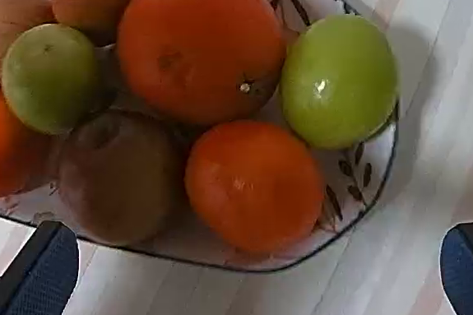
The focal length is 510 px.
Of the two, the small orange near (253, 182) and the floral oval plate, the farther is the floral oval plate.
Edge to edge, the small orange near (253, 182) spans 62 mm.
